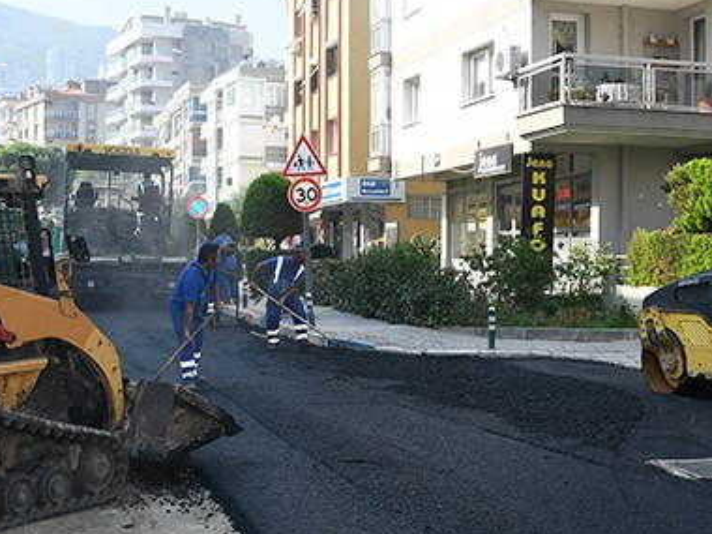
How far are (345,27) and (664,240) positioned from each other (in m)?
19.1

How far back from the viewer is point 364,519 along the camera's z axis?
228 inches

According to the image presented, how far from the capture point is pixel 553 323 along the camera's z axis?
17205 mm

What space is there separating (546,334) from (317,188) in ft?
14.3

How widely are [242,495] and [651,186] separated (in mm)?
16712

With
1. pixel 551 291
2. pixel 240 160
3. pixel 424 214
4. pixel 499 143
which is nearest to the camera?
pixel 551 291

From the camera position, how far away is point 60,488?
5721 mm

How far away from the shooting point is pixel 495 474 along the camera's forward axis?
6.97 metres

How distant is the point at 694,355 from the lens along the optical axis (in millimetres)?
10459

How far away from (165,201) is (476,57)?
787 centimetres

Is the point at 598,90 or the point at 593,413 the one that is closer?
the point at 593,413

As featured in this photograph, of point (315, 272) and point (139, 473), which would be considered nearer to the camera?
point (139, 473)

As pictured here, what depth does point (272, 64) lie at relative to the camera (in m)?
77.6

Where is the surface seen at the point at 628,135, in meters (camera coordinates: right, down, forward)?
(5.09, -2.48, 20.08)

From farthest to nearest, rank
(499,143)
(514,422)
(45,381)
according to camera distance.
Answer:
(499,143), (514,422), (45,381)

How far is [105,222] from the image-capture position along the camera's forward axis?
74.3 ft

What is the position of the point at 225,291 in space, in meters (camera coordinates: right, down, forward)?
(-2.96, 0.56, 23.21)

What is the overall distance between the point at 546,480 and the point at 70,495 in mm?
3041

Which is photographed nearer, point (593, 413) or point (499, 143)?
point (593, 413)

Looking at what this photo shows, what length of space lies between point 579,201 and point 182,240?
8.90 meters

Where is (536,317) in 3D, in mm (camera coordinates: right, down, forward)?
(2959, 832, 17524)

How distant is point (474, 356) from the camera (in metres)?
14.2

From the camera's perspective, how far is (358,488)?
6522 mm
